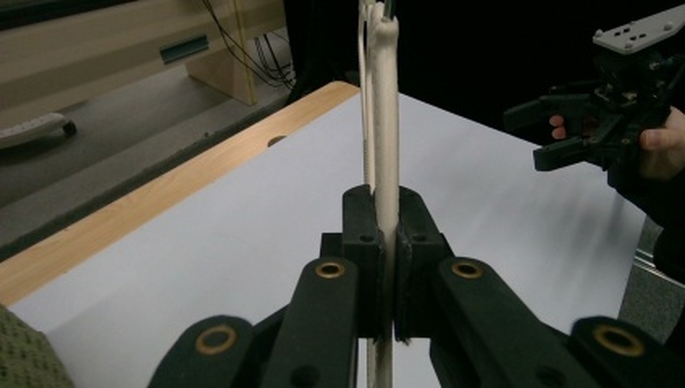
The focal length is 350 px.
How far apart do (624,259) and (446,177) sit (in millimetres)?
232

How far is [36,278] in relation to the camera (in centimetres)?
40.7

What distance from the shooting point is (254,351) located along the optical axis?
0.189ft

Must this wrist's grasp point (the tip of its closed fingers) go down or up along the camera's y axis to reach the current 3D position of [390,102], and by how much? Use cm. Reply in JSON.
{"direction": "up", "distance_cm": 2.9}

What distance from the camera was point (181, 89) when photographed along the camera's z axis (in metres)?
1.924

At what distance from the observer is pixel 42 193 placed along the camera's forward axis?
134.2 centimetres

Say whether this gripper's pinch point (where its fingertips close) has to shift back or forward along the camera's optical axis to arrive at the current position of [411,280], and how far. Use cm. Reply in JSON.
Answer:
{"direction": "back", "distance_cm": 3.3}

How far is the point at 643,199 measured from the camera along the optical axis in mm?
372

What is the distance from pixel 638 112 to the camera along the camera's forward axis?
12.27 inches

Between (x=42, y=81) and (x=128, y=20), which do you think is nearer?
(x=42, y=81)

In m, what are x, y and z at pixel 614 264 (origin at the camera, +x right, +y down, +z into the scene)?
(0.316, 0.082, 0.405)

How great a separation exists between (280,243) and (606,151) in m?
0.343

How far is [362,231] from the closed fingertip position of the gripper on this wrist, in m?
0.030

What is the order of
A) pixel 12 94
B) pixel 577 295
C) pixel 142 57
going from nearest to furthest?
pixel 577 295 < pixel 12 94 < pixel 142 57

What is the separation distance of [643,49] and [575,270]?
0.235 metres

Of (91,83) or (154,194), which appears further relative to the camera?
(91,83)

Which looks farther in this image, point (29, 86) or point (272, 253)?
point (29, 86)

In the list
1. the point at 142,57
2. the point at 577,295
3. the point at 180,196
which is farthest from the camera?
the point at 142,57

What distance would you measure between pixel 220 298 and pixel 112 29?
1268 mm

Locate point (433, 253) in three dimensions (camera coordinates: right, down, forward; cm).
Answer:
(2.1, 1.3, 7.9)

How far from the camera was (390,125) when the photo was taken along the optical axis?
0.082 metres

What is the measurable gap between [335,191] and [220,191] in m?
0.161

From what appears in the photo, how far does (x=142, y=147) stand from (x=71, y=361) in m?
1.423

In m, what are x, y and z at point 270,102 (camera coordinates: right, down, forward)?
(-0.376, -0.474, 1.818)

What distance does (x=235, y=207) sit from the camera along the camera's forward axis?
46.9 cm

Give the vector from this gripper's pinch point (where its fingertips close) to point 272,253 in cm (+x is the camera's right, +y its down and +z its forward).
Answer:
(-9.4, 6.3, 30.4)

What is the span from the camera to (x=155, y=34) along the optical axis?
4.329ft
